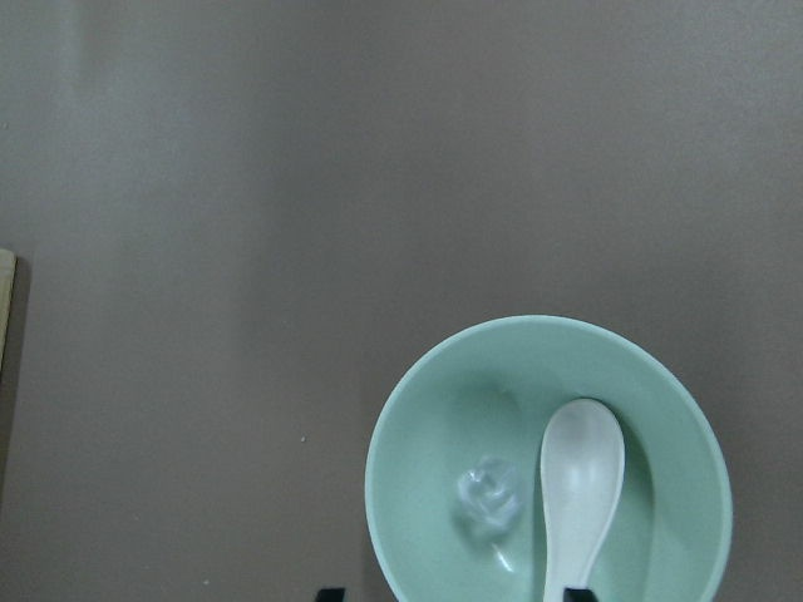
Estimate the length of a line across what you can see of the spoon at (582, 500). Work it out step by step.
Real size ≈ 3.2 cm
Edge pixels: (542, 500), (619, 500)
Apparent size = 619 - 542 = 77 px
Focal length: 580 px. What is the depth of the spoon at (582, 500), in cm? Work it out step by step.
Distance from the camera = focal length · real size / apparent size = 580 · 3.2 / 77 = 24.1 cm
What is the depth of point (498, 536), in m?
0.26
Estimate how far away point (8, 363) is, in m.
0.39
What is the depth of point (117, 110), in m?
0.40
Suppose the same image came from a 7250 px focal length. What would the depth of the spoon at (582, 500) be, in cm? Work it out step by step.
Distance from the camera = focal length · real size / apparent size = 7250 · 3.2 / 77 = 301.3 cm
